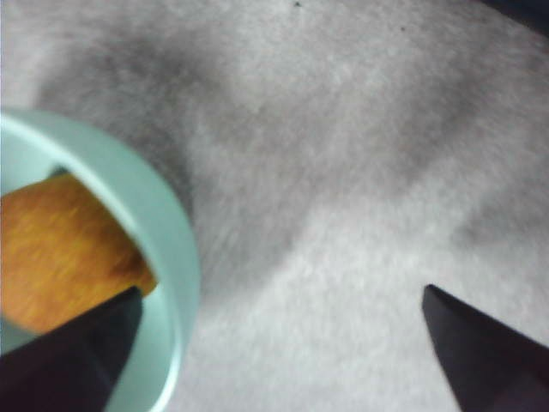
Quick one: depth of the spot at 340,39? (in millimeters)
Somewhere near 127 millimeters.
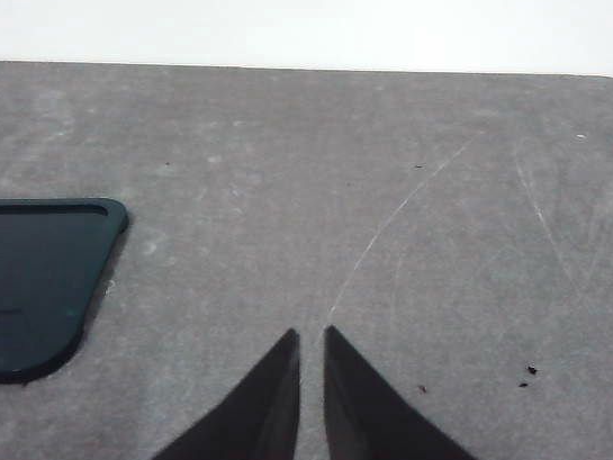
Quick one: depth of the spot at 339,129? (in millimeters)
Somewhere near 528 millimeters.
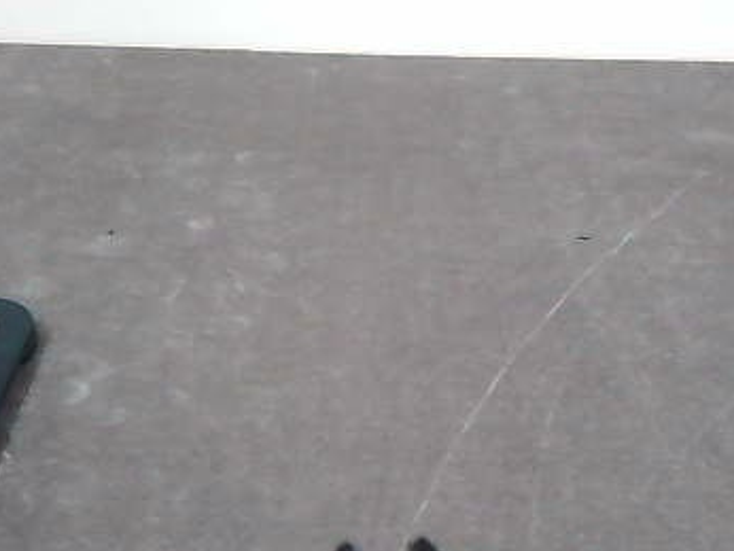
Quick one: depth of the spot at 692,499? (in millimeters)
Somewhere near 306 millimeters.
